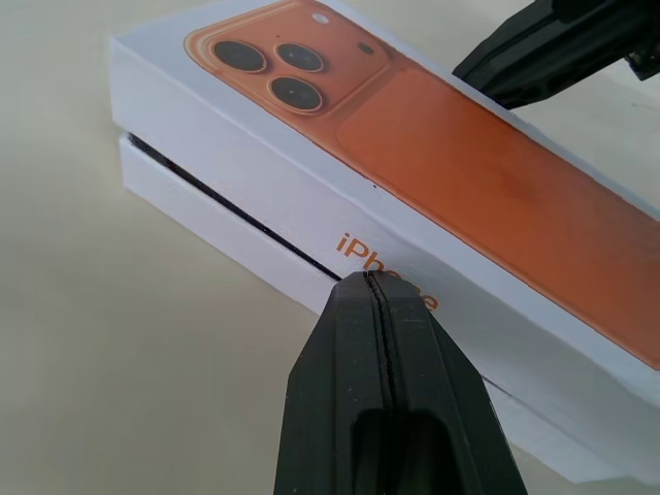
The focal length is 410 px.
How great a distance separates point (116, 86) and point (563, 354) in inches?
4.97

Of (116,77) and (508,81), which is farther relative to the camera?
(508,81)

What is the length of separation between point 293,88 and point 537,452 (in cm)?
12.4

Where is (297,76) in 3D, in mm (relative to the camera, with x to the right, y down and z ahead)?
(-9, -48, 112)

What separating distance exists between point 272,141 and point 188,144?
0.026 m

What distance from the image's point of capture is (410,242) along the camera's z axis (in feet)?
0.294

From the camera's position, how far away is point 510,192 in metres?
0.115

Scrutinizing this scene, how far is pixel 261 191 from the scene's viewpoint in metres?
0.102

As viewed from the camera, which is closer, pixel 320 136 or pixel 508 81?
pixel 320 136

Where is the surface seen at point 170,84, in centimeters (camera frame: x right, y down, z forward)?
(-3.8, -3.9, 9.6)

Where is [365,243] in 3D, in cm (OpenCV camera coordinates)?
(0.8, -0.1, 9.6)

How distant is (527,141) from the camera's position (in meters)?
0.139

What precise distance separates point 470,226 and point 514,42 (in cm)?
8.8

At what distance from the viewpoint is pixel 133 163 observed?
11.9cm

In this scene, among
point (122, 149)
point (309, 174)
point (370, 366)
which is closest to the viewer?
point (370, 366)

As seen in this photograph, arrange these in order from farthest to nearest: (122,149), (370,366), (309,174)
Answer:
(122,149)
(309,174)
(370,366)

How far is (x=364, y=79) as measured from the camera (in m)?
0.125

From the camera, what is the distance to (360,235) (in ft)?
0.313

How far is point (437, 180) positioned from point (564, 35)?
0.253ft

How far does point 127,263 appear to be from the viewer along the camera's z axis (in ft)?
0.383

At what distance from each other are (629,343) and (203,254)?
0.114m

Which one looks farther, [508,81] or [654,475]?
[508,81]

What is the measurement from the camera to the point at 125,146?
0.381ft
